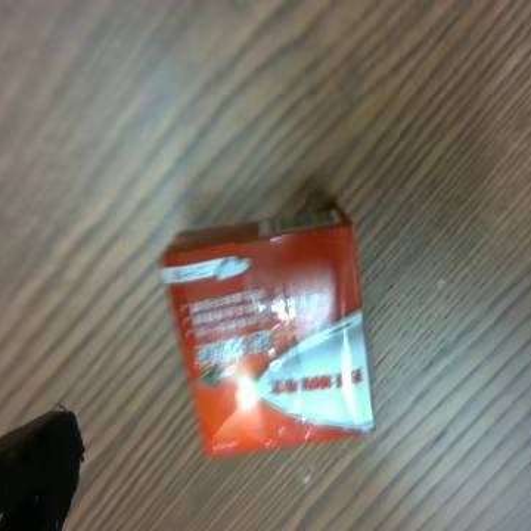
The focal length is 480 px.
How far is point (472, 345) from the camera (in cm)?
22.2
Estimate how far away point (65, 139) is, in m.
0.189
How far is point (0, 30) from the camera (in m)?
0.178
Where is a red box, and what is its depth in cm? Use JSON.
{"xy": [261, 278], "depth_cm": 17.7}
